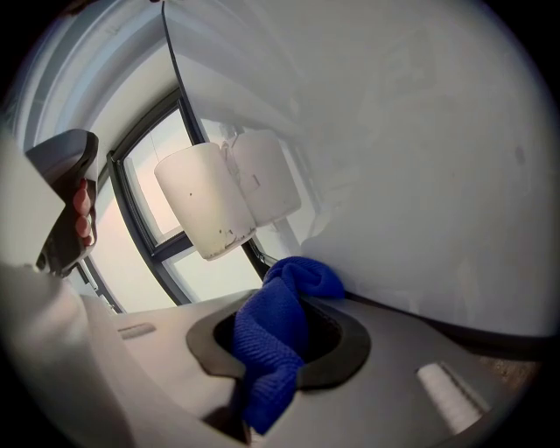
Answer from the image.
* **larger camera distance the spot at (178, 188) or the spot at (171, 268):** the spot at (171, 268)
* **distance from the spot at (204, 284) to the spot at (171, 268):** 0.270 meters
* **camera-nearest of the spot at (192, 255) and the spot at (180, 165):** the spot at (180, 165)
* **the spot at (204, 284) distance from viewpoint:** 0.825 meters
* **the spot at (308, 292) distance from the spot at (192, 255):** 0.913 meters
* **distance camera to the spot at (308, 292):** 0.092 meters
